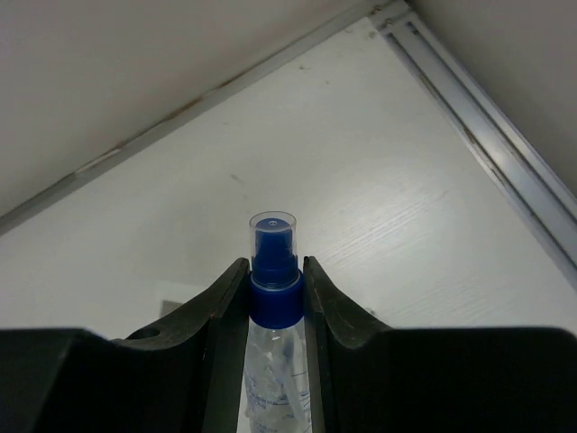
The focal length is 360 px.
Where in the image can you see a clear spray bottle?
[275, 301]

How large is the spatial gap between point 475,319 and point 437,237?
0.091 metres

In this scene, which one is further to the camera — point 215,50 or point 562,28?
point 215,50

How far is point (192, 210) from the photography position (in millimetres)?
472

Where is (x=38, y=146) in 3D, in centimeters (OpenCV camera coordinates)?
(-34.3, -9.9, 48.0)

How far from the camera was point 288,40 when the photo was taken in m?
0.506

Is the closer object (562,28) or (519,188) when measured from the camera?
(562,28)

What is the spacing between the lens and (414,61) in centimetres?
45.0

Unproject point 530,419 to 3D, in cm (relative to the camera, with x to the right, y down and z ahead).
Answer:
(2.0, 1.6, 2.9)

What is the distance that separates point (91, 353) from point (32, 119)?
52.4 centimetres

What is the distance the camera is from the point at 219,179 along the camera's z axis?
0.473 metres

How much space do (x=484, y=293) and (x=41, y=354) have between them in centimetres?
40.2

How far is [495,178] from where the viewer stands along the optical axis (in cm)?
39.2

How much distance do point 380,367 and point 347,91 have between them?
46.2cm

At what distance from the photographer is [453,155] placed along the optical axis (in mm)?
404

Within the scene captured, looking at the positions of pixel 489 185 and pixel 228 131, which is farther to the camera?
pixel 228 131

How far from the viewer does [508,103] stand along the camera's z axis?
0.413 meters

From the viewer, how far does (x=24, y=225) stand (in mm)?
541
